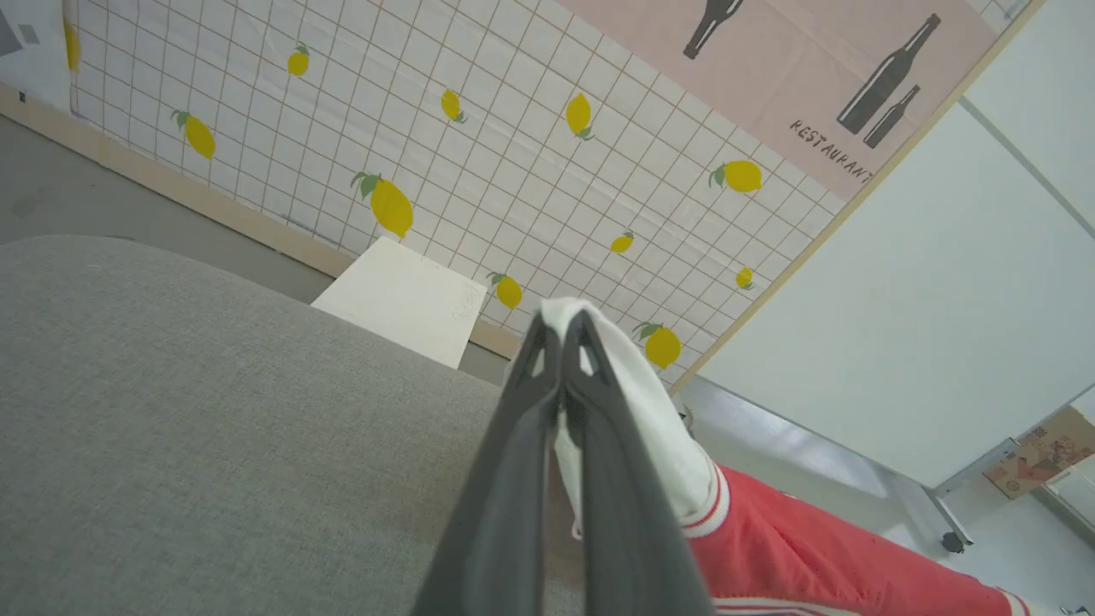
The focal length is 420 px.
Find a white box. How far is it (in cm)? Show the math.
Position in the image: (403, 300)
Edges: (347, 269), (474, 325)
Apparent span = √((474 − 347)² + (325 − 269)²) = 139 px
Real span ≈ 21.8 cm
Depth = focal length × real span / apparent span = 420 × 21.8 / 139 = 65.9 cm
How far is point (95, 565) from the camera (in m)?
0.14
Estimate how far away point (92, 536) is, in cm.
14.1
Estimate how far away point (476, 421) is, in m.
0.28
